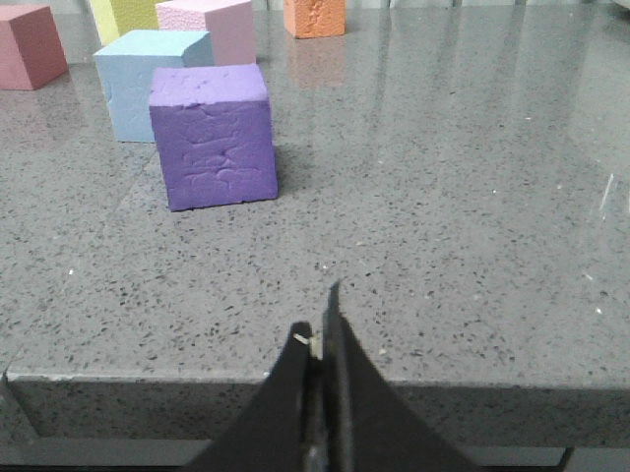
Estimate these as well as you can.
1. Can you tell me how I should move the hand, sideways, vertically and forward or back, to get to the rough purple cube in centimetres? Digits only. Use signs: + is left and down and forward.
[5.3, -2.7, 14.7]
